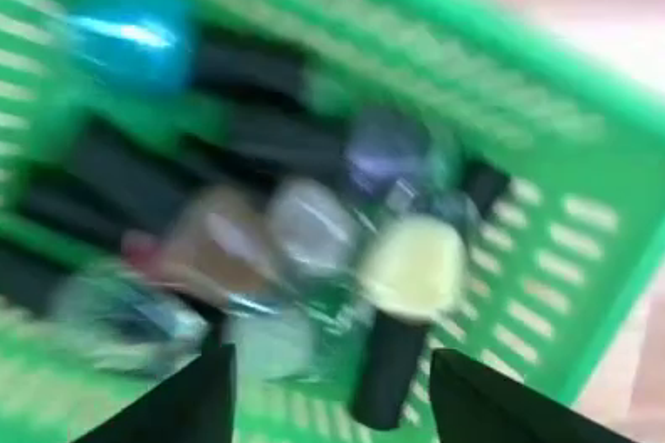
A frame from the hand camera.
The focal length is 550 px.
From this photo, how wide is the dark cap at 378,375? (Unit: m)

0.013 metres.

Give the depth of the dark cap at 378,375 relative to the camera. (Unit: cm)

13.7 centimetres.

